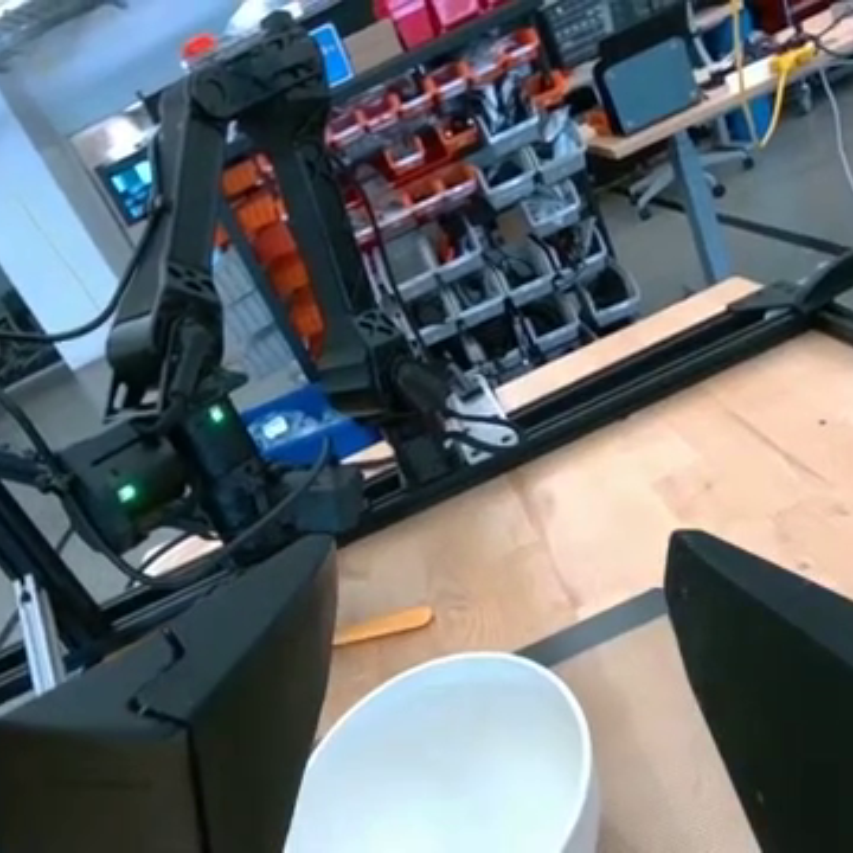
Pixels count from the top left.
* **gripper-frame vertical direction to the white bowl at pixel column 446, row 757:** down
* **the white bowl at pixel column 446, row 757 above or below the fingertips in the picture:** below
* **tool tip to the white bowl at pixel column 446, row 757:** 340 mm
